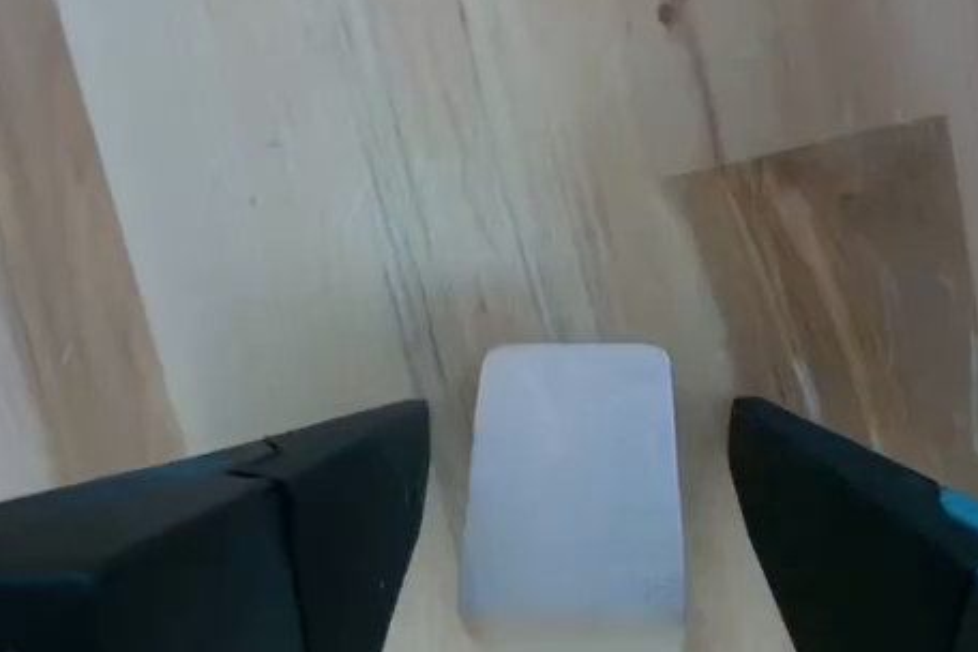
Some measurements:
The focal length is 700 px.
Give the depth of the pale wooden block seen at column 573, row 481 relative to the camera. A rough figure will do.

0.09 m

